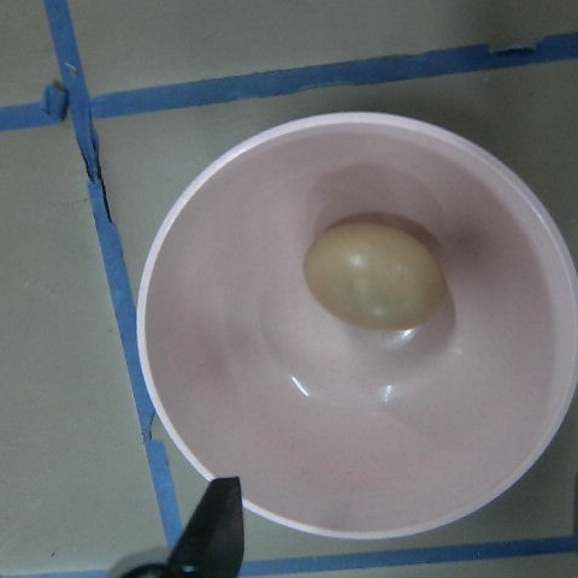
Does the ray from the fingers go within 3cm of the egg?

Nope.

What advance is still needed to bring the fingertips level with the egg, in centimeters?

5.2cm.

